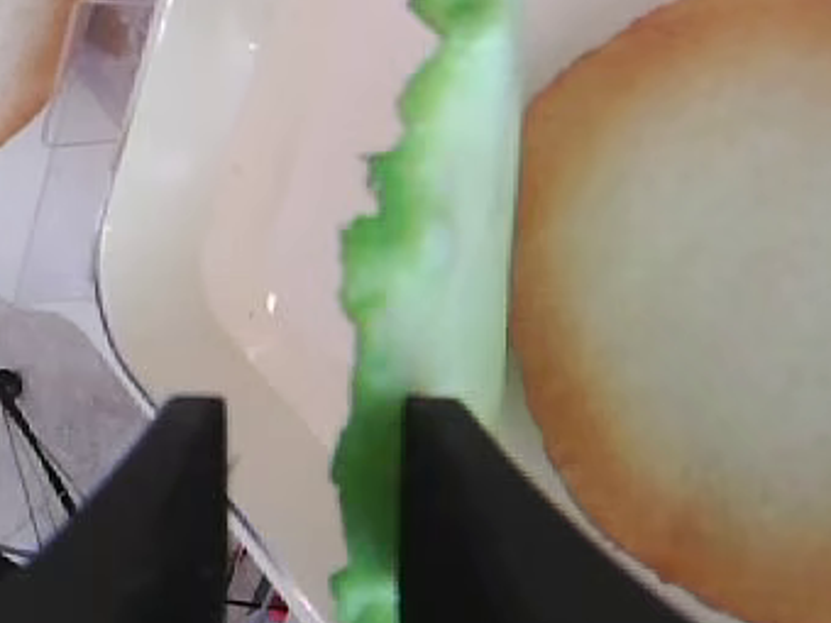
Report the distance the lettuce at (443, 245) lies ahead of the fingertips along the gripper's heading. 0.4 inches
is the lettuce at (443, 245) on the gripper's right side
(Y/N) Y
